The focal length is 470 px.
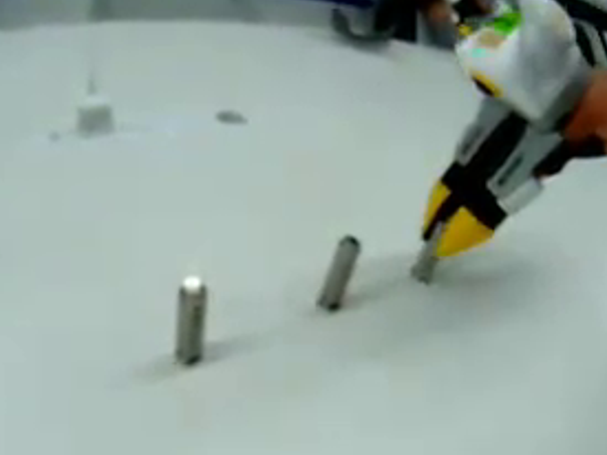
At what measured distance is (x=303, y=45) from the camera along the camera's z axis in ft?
3.26

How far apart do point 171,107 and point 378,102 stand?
353 millimetres

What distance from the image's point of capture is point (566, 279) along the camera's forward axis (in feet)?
1.44

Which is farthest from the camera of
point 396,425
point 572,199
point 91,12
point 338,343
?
point 91,12

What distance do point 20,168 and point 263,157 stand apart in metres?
0.24

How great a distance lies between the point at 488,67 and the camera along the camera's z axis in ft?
0.87

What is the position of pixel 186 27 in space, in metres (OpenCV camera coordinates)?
(-0.251, -0.442, 0.942)

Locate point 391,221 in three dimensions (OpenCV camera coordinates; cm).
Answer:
(8.4, -0.6, 44.0)

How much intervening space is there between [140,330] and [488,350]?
0.811 ft

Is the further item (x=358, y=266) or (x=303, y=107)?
(x=303, y=107)

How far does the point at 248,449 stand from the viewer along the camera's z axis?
0.22 m

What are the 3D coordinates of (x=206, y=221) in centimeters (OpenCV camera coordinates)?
(-7.8, -0.5, 37.2)

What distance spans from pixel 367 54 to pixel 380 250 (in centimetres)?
81.8

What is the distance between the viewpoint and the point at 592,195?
0.69 metres

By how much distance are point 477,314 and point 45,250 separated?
0.34 m

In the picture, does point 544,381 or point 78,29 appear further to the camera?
point 78,29

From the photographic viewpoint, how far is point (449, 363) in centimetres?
30.4

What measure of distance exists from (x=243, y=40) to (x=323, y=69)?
0.20 m

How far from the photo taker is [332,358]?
0.936 ft

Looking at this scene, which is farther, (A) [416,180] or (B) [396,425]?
(A) [416,180]

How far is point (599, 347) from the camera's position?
1.166 feet

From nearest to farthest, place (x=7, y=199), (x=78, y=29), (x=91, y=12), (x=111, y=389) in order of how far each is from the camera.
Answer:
(x=111, y=389)
(x=7, y=199)
(x=78, y=29)
(x=91, y=12)

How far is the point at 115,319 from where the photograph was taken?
10.63 inches
